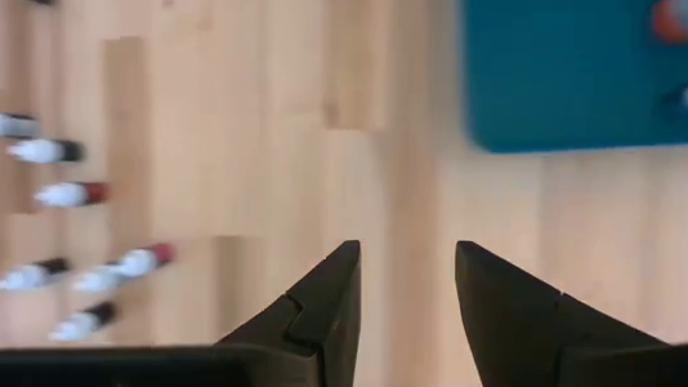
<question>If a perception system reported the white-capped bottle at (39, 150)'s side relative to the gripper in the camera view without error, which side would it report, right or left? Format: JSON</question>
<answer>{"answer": "left"}</answer>
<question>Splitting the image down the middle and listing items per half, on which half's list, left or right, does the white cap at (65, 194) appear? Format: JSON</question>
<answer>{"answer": "left"}</answer>
